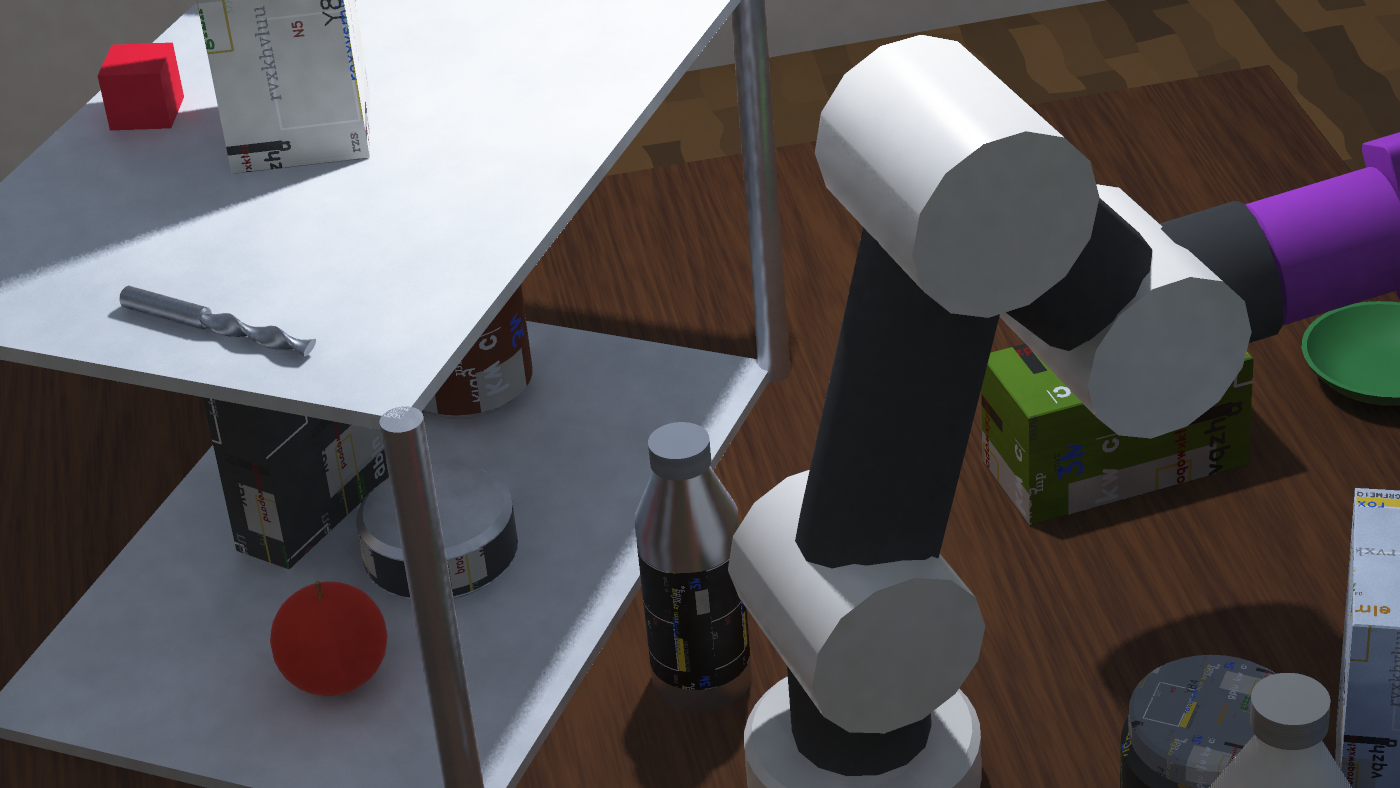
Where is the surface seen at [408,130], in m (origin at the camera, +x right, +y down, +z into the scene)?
(-0.147, -0.133, 1.408)

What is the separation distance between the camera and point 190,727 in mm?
1435

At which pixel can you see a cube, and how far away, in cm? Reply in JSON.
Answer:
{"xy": [141, 86], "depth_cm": 141.4}

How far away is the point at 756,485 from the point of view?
1.578 metres

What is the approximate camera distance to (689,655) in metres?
1.406

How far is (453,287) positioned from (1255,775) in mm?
432

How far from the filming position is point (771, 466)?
159.1 cm

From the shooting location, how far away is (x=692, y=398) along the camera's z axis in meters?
1.636

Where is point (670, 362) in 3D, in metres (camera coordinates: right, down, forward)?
(-0.018, -0.019, 1.668)

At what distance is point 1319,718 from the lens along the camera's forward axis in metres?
1.069

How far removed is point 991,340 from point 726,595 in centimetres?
23.6

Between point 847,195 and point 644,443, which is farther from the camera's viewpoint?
point 644,443

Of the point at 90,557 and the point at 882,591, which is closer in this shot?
the point at 882,591

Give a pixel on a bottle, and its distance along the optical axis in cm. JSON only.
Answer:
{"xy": [690, 575], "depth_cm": 137.5}

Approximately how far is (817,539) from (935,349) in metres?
0.116

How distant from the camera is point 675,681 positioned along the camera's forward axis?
1.420 metres

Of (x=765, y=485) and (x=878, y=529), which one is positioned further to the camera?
(x=765, y=485)

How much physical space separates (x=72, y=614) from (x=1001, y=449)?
20.26 inches

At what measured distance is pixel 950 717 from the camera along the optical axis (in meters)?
1.359
